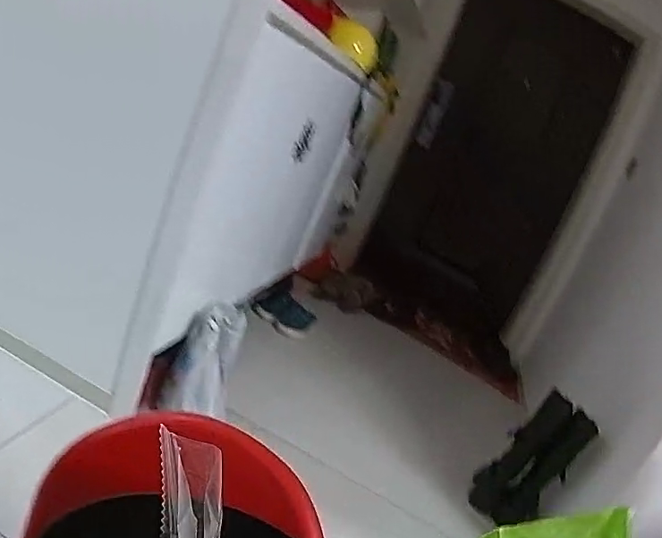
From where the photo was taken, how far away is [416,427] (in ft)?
6.109

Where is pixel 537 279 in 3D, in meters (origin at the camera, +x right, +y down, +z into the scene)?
(1.177, -0.004, 3.019)

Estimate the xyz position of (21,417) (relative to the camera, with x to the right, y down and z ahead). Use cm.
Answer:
(-69.0, 31.4, 106.7)

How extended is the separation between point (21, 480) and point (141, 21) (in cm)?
97.1

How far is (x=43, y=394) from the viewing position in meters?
1.172

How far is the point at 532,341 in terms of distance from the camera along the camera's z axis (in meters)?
2.913

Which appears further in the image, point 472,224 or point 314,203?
point 472,224

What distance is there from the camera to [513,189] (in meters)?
2.986

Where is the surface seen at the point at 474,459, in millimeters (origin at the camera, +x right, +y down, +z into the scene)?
(535, 640, 1855)

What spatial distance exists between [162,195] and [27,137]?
1.239ft

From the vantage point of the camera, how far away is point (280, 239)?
1.831m

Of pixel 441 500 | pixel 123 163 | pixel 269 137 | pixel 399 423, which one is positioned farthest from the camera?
pixel 399 423

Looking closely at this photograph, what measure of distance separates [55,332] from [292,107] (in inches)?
31.61

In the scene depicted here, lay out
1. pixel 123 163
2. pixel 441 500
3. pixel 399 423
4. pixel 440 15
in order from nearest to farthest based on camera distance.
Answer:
pixel 123 163 < pixel 441 500 < pixel 399 423 < pixel 440 15

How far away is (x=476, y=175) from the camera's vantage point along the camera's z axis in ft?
9.894

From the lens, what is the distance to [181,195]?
107.5cm

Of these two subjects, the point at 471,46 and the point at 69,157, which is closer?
the point at 69,157

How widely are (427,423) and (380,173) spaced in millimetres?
1518

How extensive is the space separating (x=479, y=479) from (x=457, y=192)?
1799mm

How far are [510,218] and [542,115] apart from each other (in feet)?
2.054

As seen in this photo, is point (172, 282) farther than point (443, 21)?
No

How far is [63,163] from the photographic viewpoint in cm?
110.8

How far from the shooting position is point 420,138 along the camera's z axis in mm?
3037
